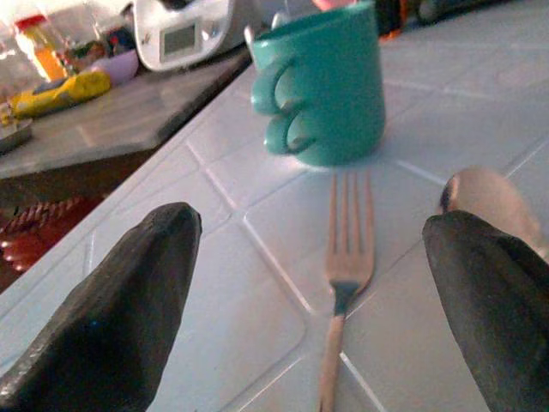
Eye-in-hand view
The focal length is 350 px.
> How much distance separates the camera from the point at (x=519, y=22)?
About 38.7 cm
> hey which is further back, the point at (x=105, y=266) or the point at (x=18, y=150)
The point at (x=18, y=150)
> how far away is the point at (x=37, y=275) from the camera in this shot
About 24.9 cm
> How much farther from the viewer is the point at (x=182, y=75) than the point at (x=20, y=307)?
About 55.1 cm
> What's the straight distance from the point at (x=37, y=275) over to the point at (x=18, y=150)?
About 55.8 cm
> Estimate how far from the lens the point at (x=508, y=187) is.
About 14.9 cm
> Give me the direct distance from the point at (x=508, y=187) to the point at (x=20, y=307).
About 28.3 cm
